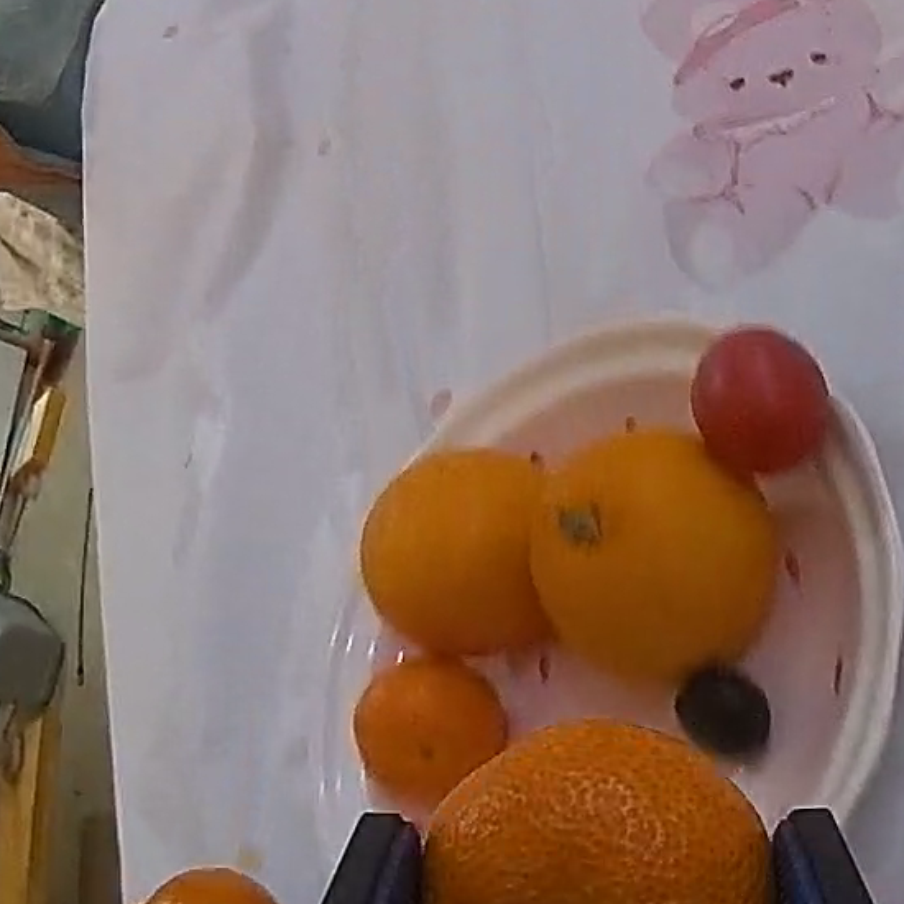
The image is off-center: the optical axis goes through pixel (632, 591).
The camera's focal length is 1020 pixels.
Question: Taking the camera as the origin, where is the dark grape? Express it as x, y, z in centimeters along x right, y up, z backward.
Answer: 3.0, -3.0, -23.6

